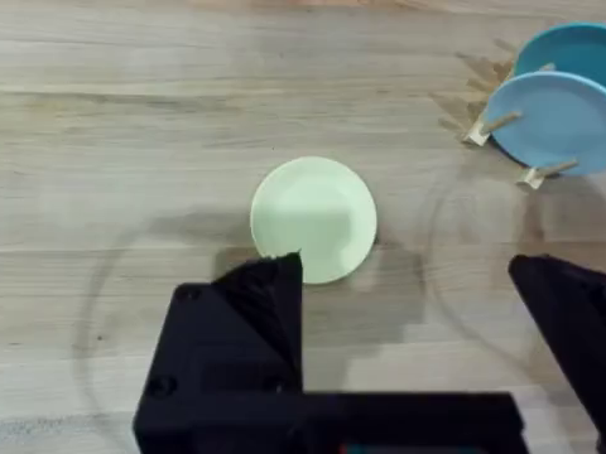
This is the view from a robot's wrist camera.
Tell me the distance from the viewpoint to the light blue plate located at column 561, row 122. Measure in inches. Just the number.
15.1
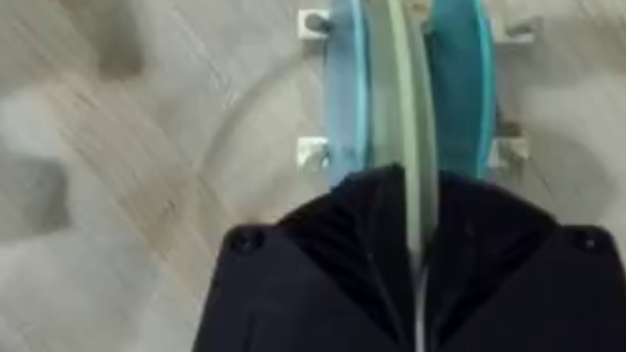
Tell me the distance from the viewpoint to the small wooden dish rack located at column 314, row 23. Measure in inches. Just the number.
14.4
